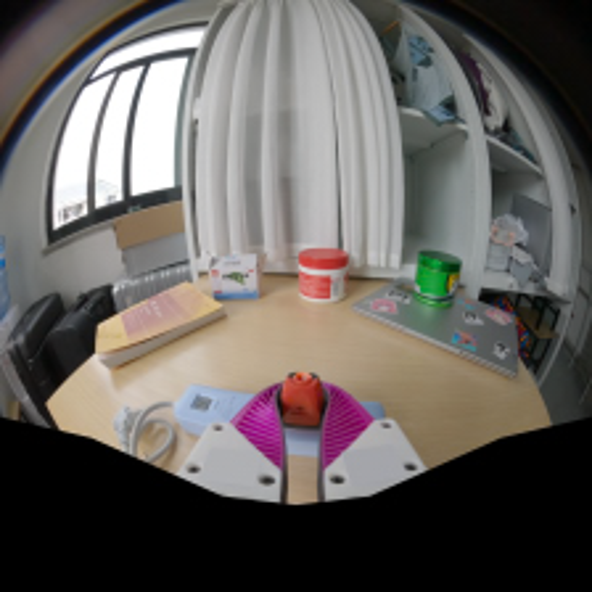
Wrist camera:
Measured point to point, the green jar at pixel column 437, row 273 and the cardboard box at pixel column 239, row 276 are 37.8 cm apart.
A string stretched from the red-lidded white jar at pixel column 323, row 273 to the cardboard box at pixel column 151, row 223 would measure 67.4 cm.
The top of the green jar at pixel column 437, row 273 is 10.2 cm above the tabletop.
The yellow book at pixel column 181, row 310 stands 3.0 cm high.
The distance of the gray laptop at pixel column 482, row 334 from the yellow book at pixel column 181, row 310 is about 52.0 cm.
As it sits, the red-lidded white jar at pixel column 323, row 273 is 9.0 cm tall.
